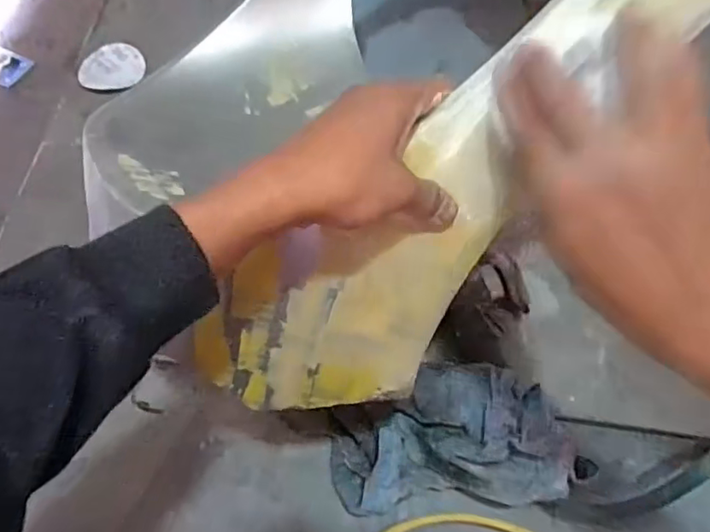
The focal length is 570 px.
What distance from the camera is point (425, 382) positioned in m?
0.56

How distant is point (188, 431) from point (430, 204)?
0.42m

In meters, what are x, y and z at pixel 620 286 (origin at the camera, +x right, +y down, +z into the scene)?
(0.125, 0.009, 0.277)

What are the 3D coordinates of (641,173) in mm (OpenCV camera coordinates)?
(132, -43, 269)

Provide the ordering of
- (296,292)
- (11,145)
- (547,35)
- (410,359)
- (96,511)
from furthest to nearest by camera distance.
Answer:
(11,145) > (96,511) > (410,359) > (296,292) > (547,35)

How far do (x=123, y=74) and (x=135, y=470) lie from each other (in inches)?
20.95

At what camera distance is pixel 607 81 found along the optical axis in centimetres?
30.5

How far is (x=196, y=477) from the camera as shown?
1.947 feet

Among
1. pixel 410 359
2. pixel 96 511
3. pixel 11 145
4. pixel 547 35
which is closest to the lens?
pixel 547 35

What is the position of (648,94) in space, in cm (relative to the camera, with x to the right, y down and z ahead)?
(13.7, -8.0, 26.9)

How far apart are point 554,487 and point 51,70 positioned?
858 millimetres

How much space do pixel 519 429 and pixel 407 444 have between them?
110 mm

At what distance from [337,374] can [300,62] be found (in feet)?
1.06

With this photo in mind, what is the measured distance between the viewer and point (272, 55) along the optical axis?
21.68 inches

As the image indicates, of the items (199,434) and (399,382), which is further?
(199,434)

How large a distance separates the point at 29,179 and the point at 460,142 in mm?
599

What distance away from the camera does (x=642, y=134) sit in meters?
0.27

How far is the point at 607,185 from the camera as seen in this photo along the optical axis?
0.887 feet

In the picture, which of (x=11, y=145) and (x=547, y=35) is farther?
(x=11, y=145)

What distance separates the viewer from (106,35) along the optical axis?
2.735 feet

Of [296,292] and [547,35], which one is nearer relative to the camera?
[547,35]

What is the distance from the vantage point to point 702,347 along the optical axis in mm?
270

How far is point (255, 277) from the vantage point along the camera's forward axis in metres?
0.35
